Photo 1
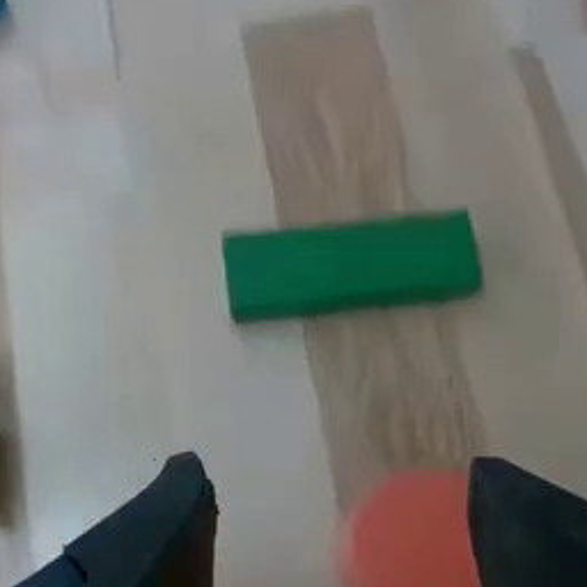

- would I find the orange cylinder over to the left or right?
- Right.
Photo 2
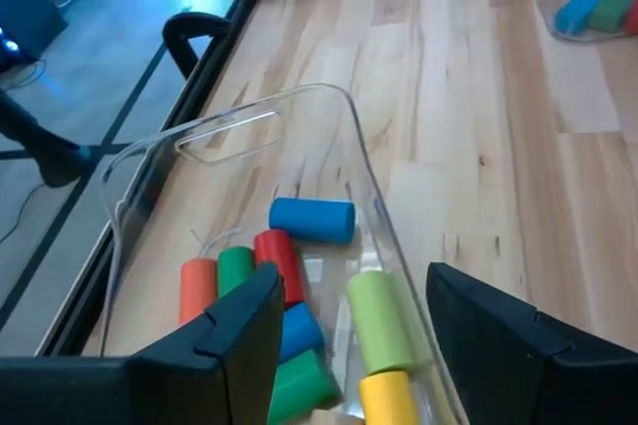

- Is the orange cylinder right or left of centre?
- Left.
